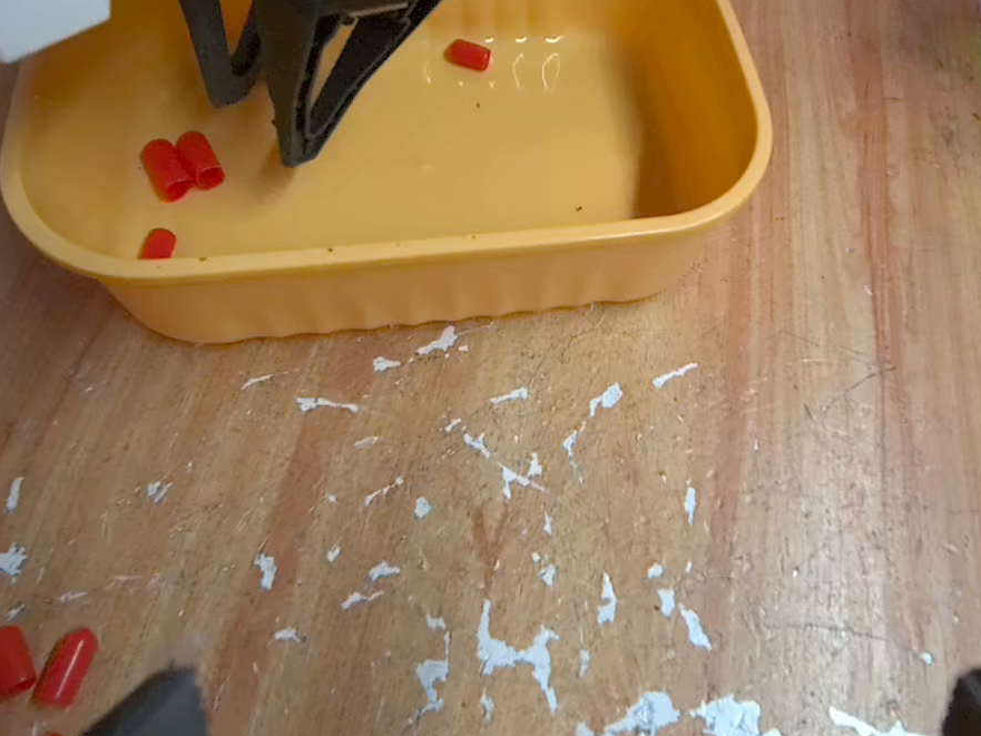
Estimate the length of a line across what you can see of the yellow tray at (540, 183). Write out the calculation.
Real size ≈ 24.8 cm
Opposite edges: (0, 164), (756, 77)
Size in the image = √((756 - 0)² + (164 - 77)²) = 761 px
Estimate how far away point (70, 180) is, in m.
0.254
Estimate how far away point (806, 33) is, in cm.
39.0
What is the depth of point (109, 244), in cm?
26.8
